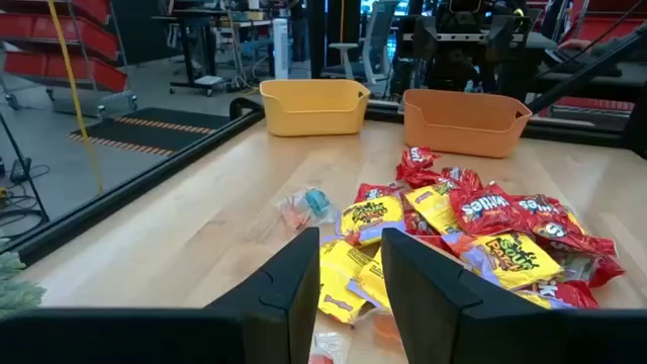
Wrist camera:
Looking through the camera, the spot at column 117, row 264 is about 12.0in away.
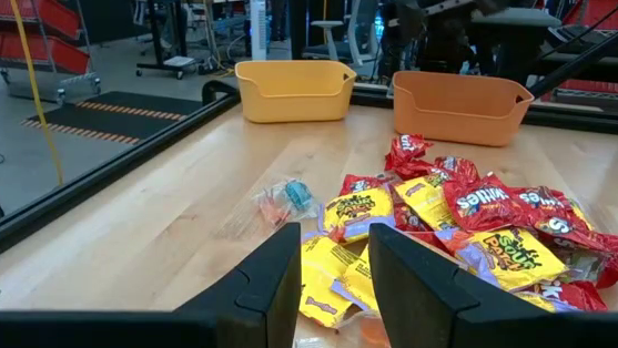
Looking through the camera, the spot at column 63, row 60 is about 126.7in away.
